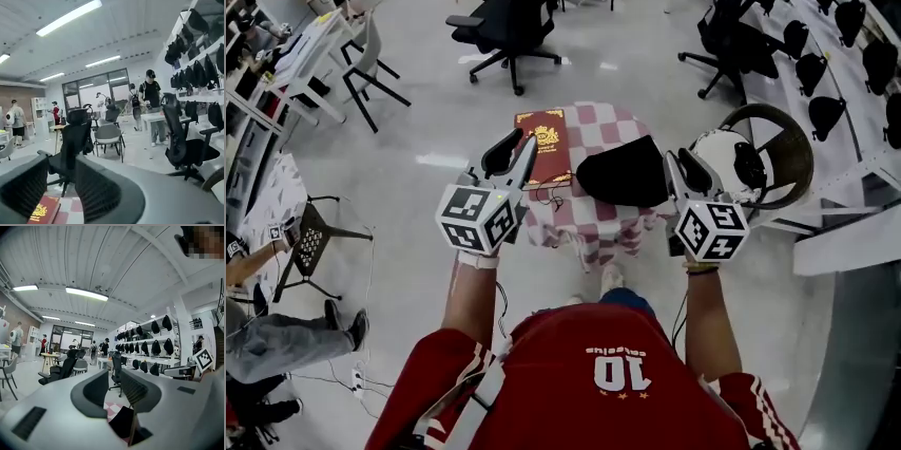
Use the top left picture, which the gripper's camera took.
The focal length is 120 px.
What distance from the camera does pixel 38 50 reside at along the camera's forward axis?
254.4 centimetres

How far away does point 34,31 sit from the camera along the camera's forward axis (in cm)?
173.7

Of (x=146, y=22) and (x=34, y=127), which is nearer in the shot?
(x=146, y=22)

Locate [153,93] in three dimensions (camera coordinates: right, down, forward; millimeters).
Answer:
(962, -392, 2860)

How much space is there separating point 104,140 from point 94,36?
257.8cm

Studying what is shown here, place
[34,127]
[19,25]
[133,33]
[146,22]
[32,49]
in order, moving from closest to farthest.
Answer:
[19,25], [32,49], [146,22], [133,33], [34,127]

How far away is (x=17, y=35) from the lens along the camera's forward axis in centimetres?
159.6

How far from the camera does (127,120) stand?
5501mm

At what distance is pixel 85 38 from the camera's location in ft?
9.134

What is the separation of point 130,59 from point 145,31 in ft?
5.763

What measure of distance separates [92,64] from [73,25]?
1929 millimetres

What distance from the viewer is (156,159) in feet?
7.619

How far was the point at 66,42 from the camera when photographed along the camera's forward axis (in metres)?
2.641

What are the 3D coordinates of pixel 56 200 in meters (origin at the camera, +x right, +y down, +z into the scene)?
(-0.217, 0.436, 0.464)

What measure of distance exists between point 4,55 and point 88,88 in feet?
11.121

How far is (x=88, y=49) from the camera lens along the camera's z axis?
11.412ft

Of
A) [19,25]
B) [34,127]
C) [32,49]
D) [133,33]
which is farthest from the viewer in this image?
[34,127]

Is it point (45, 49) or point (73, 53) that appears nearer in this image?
point (45, 49)

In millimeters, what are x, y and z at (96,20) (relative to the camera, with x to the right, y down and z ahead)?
(-179, -1954, 2151)

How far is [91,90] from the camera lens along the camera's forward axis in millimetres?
4761

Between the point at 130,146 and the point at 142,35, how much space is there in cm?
312.0

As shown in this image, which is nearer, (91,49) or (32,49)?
(32,49)

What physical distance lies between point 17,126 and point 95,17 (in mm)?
3924
